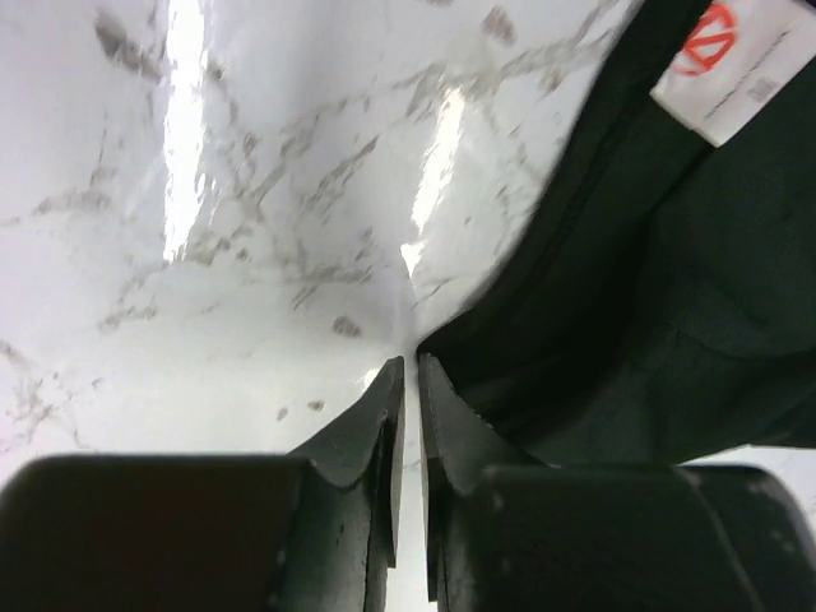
1. Of the two sideways gaps around the black fabric at (644, 325), is the gap to the left border the larger one?
[a] no [b] yes
b
2. Which edge of the photo, right or left, is the black fabric at (644, 325) nearer to?
[a] left [b] right
b
